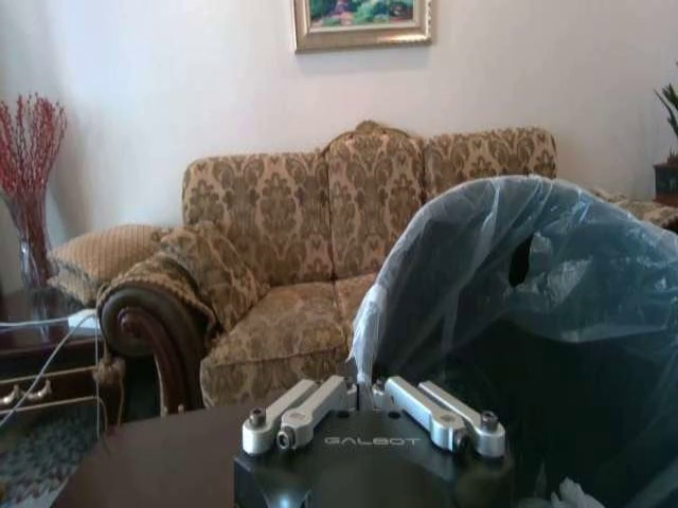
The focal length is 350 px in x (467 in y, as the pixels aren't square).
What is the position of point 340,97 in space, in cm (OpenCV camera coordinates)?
(-1.3, -71.7, 206.2)

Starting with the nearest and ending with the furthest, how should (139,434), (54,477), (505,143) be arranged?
1. (139,434)
2. (54,477)
3. (505,143)

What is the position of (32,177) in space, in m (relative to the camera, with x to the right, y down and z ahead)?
(-1.619, -0.313, 1.788)

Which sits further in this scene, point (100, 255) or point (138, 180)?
point (138, 180)

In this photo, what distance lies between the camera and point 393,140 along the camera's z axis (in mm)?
1879

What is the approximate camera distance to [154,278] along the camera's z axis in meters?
1.238

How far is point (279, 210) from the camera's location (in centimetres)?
178.2

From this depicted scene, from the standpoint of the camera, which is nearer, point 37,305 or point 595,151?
point 37,305

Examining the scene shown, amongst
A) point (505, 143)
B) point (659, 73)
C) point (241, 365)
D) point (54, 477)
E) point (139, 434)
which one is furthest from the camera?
point (659, 73)

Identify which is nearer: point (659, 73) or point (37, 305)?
point (37, 305)

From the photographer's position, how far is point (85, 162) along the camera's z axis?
76.83 inches

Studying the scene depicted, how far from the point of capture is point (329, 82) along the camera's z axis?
2042mm

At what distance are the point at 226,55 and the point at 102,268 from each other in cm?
108.0

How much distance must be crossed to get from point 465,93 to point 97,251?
6.894 ft

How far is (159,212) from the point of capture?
203.3 centimetres

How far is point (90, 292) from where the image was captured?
1.506 m

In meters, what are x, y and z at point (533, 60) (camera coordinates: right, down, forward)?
(1.195, -0.925, 2.145)

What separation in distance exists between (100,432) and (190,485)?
0.941m

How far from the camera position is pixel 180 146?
199.7 centimetres

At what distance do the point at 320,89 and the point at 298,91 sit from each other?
0.432 ft

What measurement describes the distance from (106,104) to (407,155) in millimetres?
1692

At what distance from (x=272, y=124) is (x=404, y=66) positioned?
0.832 metres

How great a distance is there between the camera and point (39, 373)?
49.62 inches
